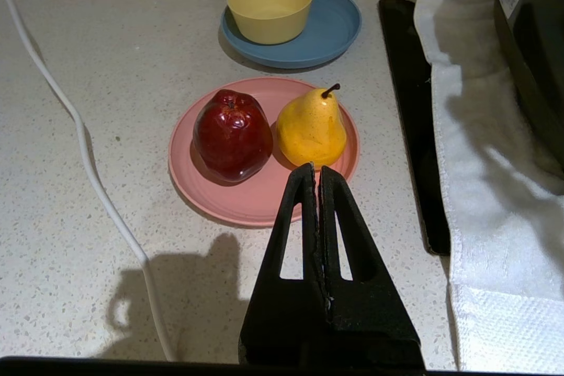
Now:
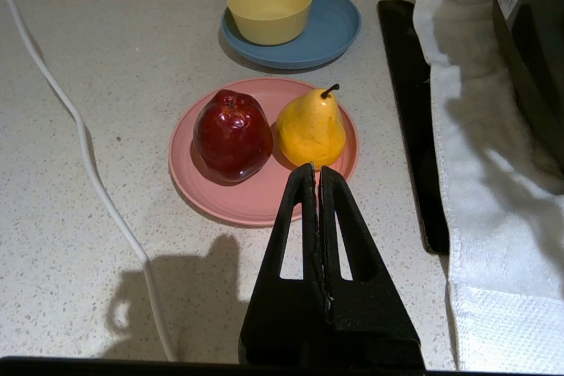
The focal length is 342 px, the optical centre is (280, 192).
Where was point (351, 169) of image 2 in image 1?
[351, 169]
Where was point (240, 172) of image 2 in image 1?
[240, 172]
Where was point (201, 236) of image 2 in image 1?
[201, 236]
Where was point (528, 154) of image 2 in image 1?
[530, 154]
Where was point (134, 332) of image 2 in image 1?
[134, 332]
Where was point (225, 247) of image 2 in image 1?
[224, 248]
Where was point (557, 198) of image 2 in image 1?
[559, 199]
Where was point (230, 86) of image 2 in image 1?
[230, 86]
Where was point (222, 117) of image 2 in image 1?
[221, 116]
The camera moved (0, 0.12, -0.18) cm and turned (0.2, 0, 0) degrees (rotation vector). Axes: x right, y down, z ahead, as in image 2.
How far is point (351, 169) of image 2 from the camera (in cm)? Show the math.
Match in image 1: (351, 169)
Lens distortion: small
With the camera's turn undone = (351, 169) rotated by (-0.2, 0, 0) degrees = (351, 170)
Shift in y = 170 - 169 = 1 px, too small to triangulate
Estimated depth ~ 35.4 cm
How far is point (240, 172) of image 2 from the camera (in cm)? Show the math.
Match in image 1: (240, 172)
Lens distortion: small
With the camera's turn undone = (240, 172) rotated by (-0.2, 0, 0) degrees = (240, 173)
Shift in y = 173 - 172 = 1 px, too small to triangulate
Estimated depth ~ 33.3 cm
